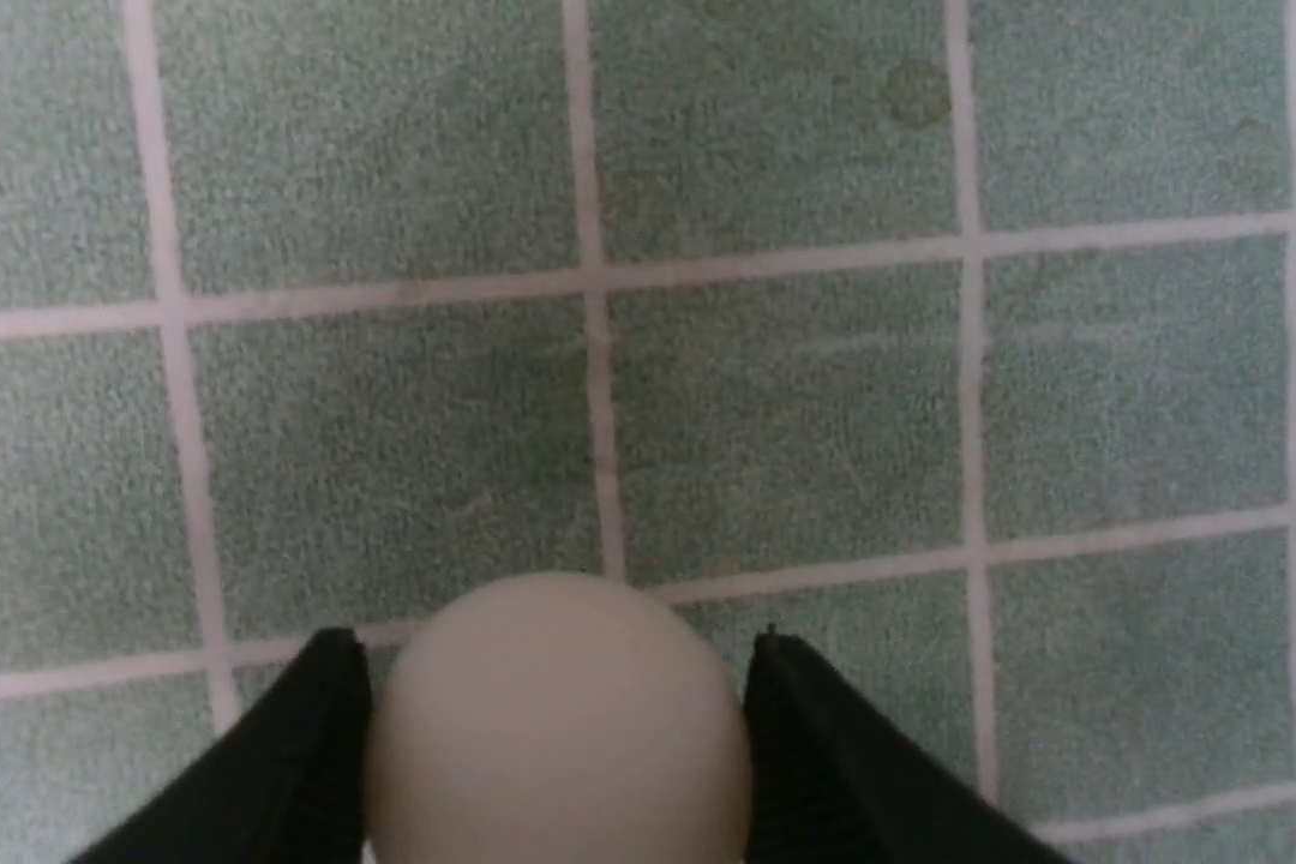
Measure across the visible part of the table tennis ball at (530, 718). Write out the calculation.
Physical size ≈ 3.5 cm
Opposite edges: (373, 718), (742, 718)
Apparent size = 742 - 373 = 369 px
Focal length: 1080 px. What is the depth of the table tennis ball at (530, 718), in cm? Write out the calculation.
Distance = focal length * physical size / apparent size = 1080 * 3.5 / 369 = 10.2 cm
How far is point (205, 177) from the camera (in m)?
0.122
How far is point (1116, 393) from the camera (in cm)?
14.5
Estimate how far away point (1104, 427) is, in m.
0.145
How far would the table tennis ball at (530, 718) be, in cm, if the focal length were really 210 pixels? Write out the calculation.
Distance = focal length * physical size / apparent size = 210 * 3.5 / 369 = 2.0 cm
